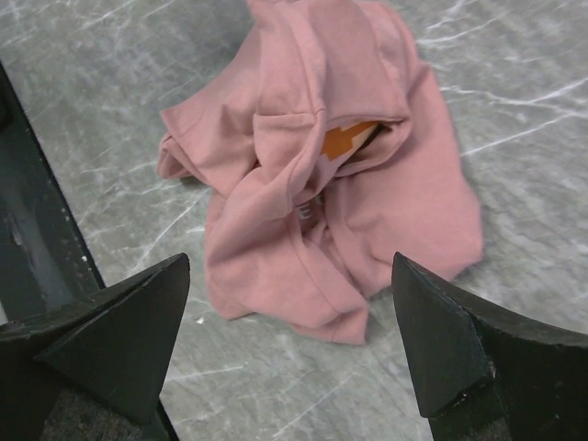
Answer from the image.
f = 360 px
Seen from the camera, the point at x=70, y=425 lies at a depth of 76 mm.
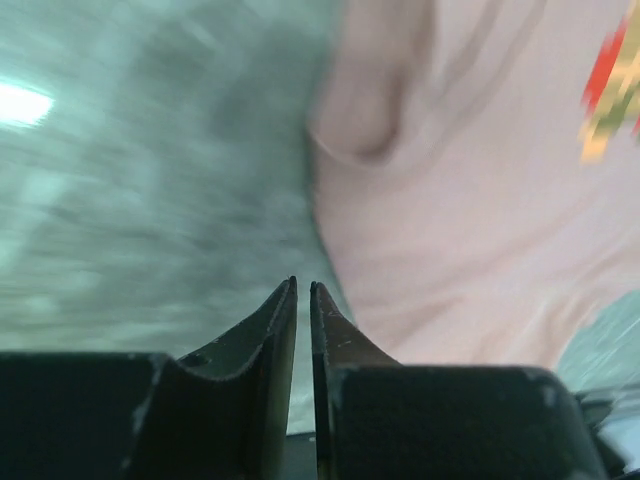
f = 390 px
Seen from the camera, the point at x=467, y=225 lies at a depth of 224 mm.
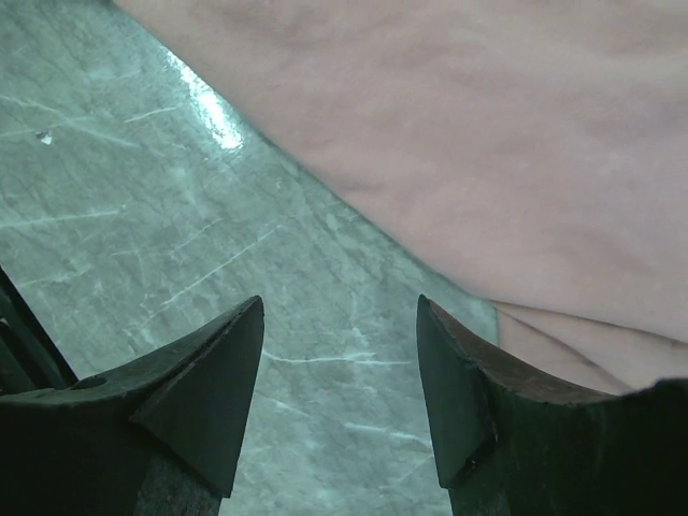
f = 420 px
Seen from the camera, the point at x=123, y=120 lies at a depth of 233 mm.
